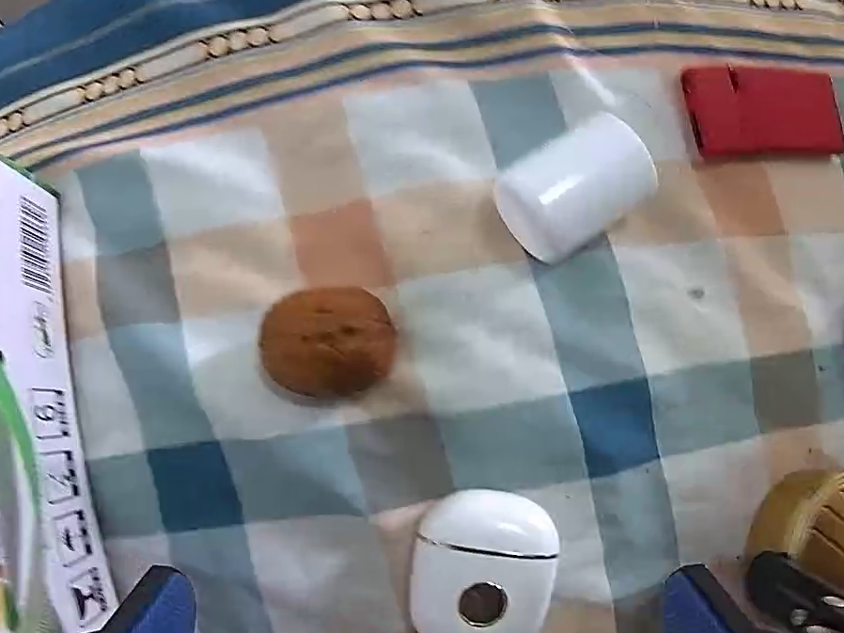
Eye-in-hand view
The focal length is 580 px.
[request] If the frame were rotated by two half-turns, where would the brown walnut-like ball sit relative to the red flat block @ (764,113), right or left?
[reply] Left
[request] After mirroring the image left-to-right, which would appear higher, the brown walnut-like ball or the red flat block @ (764,113)?
[reply] The red flat block
[request] With y measured downward from the top of the image, whose center has the higher y number, the brown walnut-like ball or the white cylinder @ (576,197)?
[reply] The brown walnut-like ball
